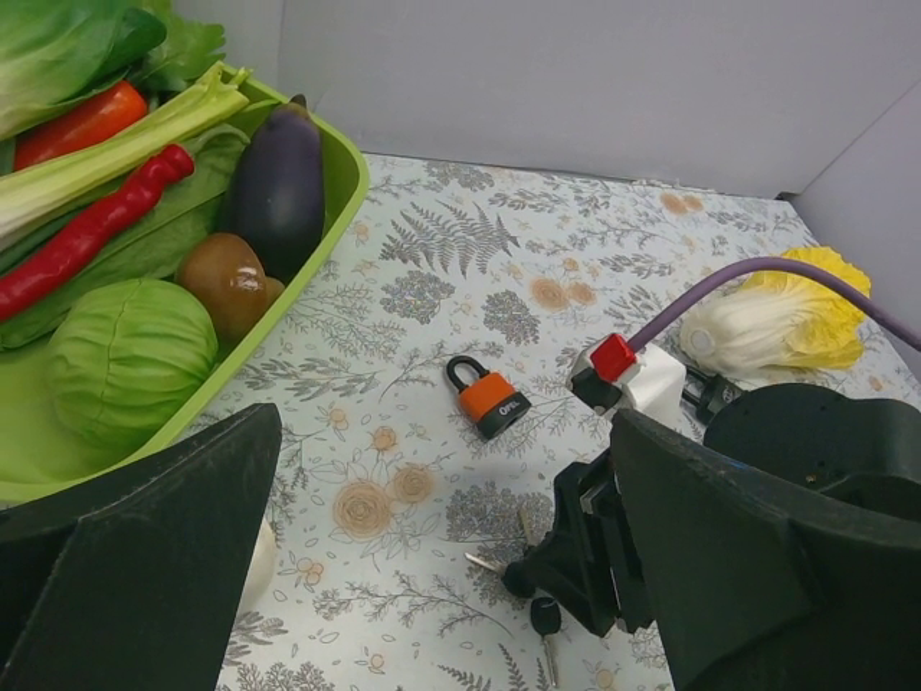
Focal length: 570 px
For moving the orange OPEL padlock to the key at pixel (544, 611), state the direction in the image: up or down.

down

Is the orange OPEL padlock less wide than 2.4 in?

Yep.

